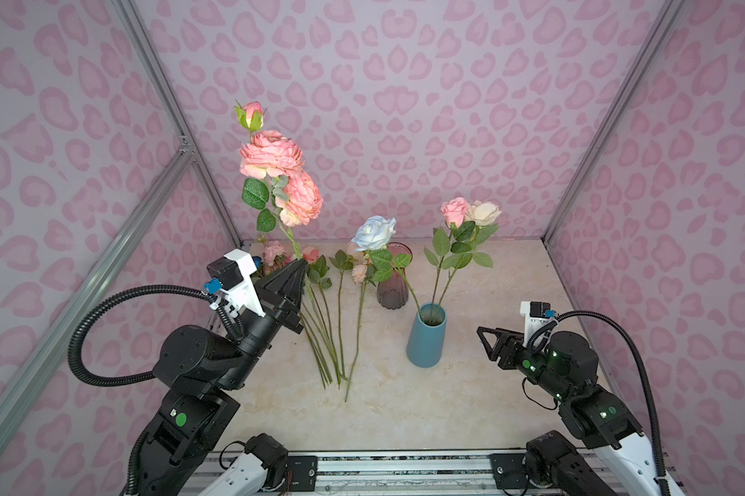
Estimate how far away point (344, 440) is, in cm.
80.0
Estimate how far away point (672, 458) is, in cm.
76.1
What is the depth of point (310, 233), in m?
1.253
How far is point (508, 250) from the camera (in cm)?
120.7
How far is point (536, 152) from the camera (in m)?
0.997
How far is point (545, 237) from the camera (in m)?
1.241
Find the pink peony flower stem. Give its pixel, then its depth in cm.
(273, 249), 104.6 cm
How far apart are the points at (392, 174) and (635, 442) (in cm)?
87.5
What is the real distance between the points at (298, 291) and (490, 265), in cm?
44.1
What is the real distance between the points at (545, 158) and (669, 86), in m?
0.312
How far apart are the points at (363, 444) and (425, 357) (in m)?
0.278
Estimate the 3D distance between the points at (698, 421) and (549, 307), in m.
0.442
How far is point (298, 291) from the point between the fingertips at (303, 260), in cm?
4.8
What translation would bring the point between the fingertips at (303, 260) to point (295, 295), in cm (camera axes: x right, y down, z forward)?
-1.1, 5.4, -0.9
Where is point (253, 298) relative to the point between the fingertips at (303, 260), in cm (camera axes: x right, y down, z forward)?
-4.8, 5.2, -8.3
